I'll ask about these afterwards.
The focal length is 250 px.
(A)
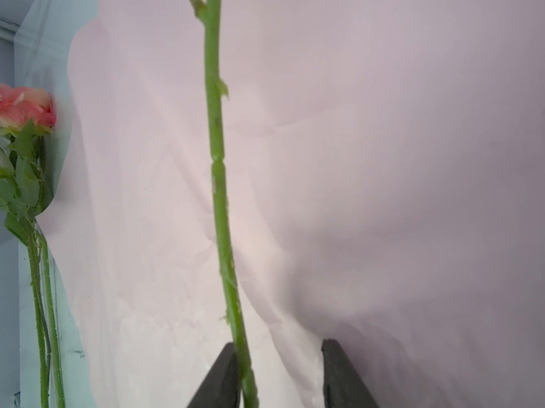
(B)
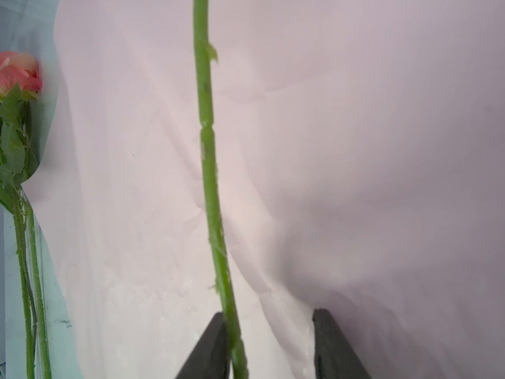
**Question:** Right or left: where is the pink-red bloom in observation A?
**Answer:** left

